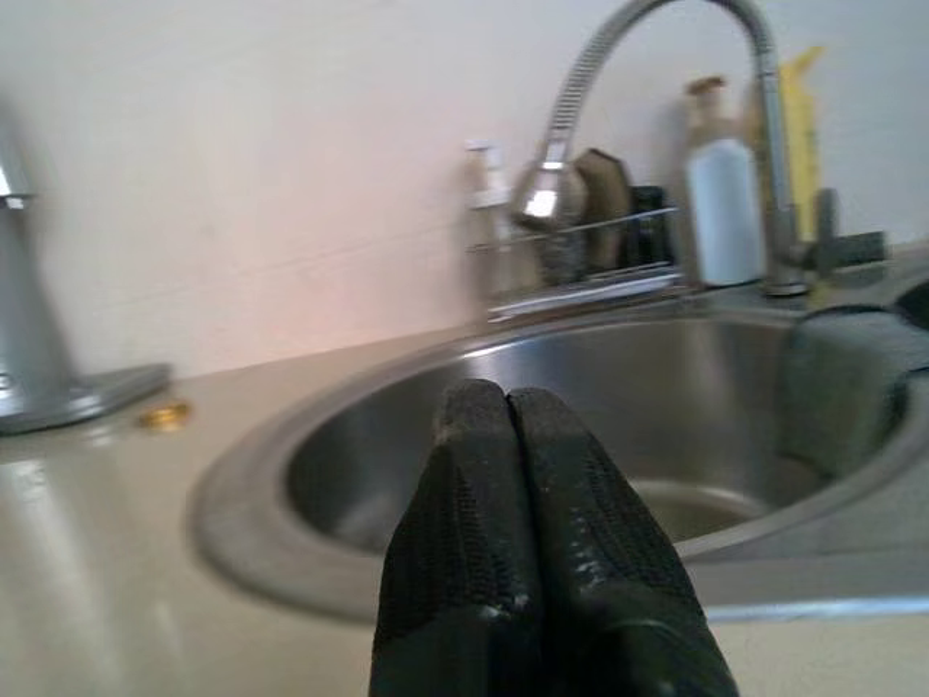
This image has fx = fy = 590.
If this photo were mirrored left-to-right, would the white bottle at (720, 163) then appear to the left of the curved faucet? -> yes
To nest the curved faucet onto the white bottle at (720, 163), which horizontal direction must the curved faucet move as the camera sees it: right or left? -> right
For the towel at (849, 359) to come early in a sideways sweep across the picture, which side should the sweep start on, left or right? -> right
